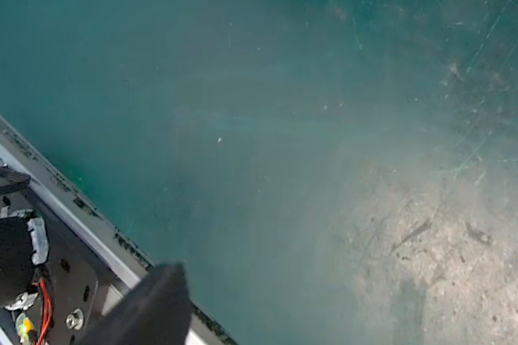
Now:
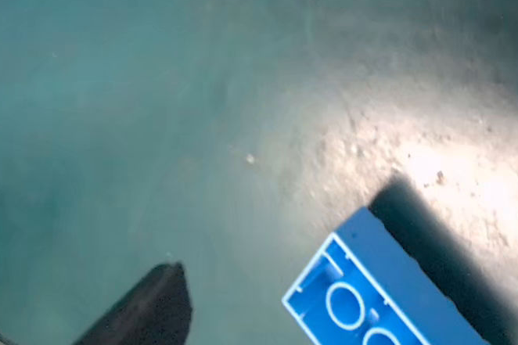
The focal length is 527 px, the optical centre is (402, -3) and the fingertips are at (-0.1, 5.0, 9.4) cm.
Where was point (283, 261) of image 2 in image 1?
[499, 329]
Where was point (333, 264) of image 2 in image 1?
out of view
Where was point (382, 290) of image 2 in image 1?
out of view
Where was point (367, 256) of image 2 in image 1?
out of view
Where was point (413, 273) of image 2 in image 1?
out of view
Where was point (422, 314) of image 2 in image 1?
out of view
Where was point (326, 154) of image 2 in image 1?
out of view
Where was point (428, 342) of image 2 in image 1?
out of view
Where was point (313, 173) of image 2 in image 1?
out of view
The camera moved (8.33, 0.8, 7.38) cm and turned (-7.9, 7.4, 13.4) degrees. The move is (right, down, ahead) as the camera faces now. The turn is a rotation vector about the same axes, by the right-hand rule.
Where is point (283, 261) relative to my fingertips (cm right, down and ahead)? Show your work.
In image 1: (499, 329)
Lens distortion: small
Corrected for the turn = (499, 329) rotated by (7.9, -7.4, -13.4) degrees = (485, 209)
Disparity in x = 485 - 283 = 202 px
Pixels from centre = 485 - 402 = 83 px
Depth = (focal length × move right - pixels from centre × move ahead) / disparity = (527 × 8.33 - 83 × 7.38) / 202 = (4389.91 - 612.54) / 202 = 3777.37 / 202 = 18.7 cm
Right of the camera ≈ -4.2 cm
Down from the camera ≈ 8.8 cm
Offset = (right, down, depth) - fingertips = (-4.2, 8.8, 18.7) - (-0.1, 5.0, 9.4) = (-4.1, 3.8, 9.3) cm
Is that point where the fingertips would close? no
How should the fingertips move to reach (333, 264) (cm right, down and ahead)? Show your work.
In image 1: out of view, so can't triangulate
Depth ≈ 16.5 cm
Right of the camera ≈ -2.1 cm
Down from the camera ≈ 7.8 cm
Offset = (right, down, depth) - fingertips = (-2.1, 7.8, 16.5) - (-0.1, 5.0, 9.4) = (-2.0, 2.8, 7.1) cm
Is that point where the fingertips would close? no
